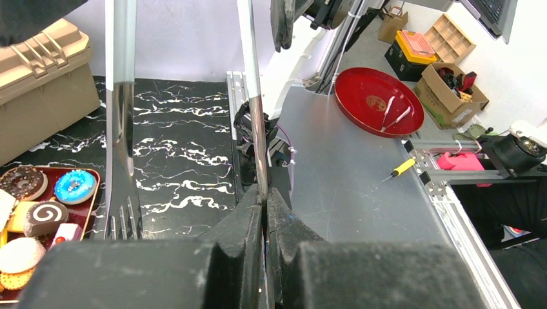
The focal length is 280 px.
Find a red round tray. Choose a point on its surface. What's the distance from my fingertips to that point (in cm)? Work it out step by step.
Where the fingertips would meet: pixel (263, 190), depth ≈ 14.9 cm
Red round tray: pixel (365, 87), depth ≈ 92.9 cm
Ahead = object depth - fingertip depth = 92.9 - 14.9 = 78.0 cm
Right of the fingertips ≈ 32.7 cm
Down from the fingertips ≈ -25.2 cm
Straight-line distance = sqrt(ahead^2 + right^2 + down^2) = sqrt(78.0^2 + 32.7^2 + (-25.2)^2) = 88.3 cm
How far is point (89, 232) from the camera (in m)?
0.506
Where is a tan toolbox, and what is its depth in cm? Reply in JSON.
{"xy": [48, 91], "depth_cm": 52.2}
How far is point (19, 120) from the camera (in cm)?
50.9
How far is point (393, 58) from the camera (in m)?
2.470
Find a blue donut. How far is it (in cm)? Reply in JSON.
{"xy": [75, 186], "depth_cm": 52.4}
